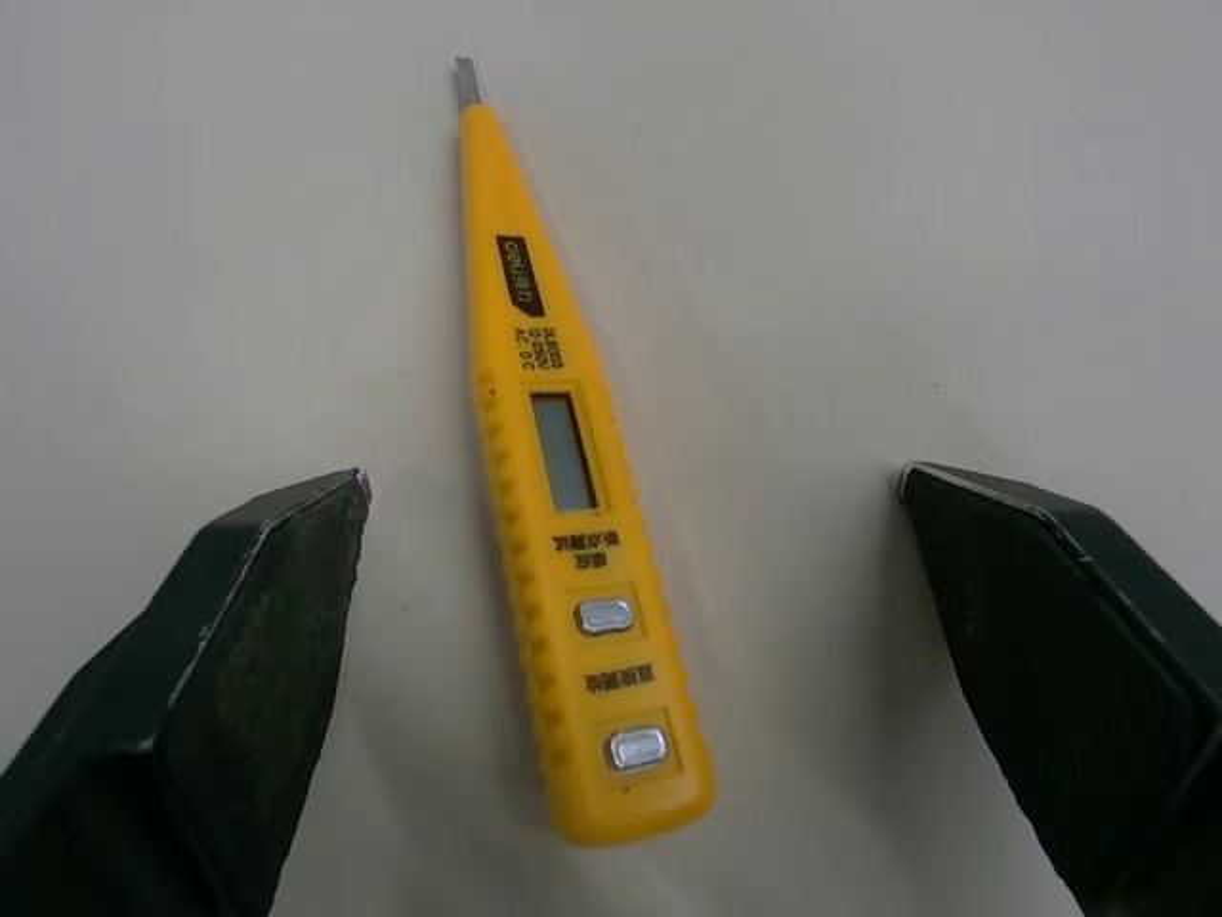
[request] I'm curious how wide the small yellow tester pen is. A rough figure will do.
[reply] 17 mm
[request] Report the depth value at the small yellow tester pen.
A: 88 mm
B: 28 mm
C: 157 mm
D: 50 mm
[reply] A
